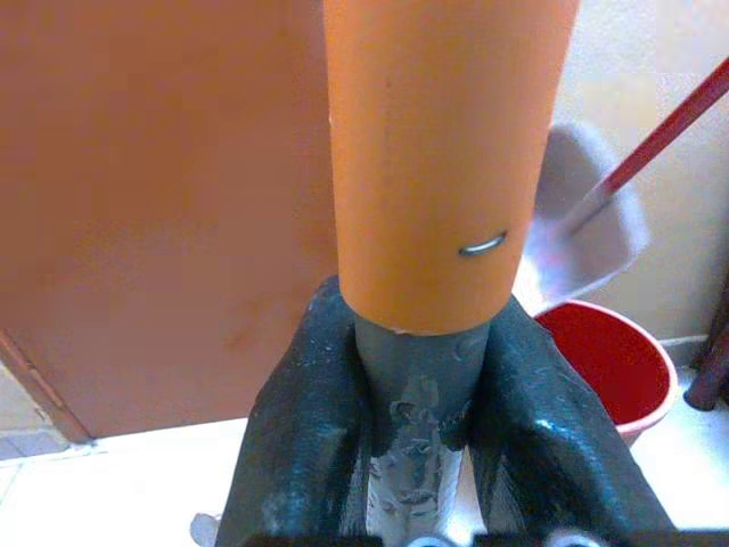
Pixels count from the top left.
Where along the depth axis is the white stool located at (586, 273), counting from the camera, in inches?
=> white stool not visible
